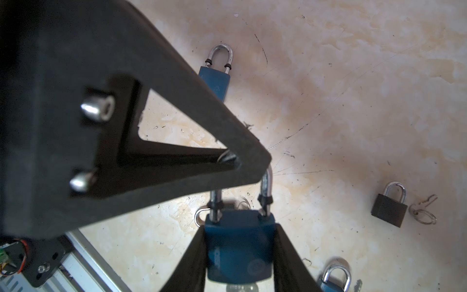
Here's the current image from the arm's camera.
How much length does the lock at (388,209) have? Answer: roughly 0.051 m
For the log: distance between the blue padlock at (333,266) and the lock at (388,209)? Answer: roughly 0.097 m
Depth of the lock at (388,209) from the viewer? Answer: roughly 0.204 m
